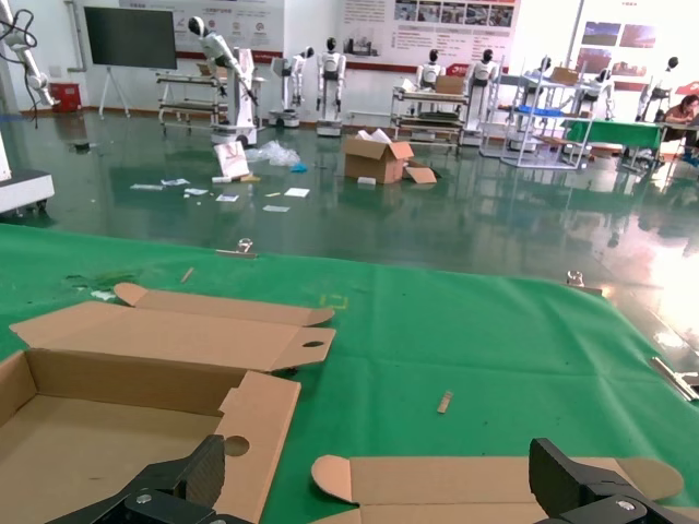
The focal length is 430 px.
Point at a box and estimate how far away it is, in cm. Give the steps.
Location: (369, 158)
Edges: (345, 159), (403, 163)
Span in the image = sqrt((403 - 345)**2 + (163 - 159)**2) = 58 px
Real span ~ 56.9 cm
Depth = focal length * real span / span in the image = 430 * 56.9 / 58 = 421.8 cm
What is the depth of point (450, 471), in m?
0.367
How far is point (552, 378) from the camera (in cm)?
50.6
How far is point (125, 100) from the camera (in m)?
5.883
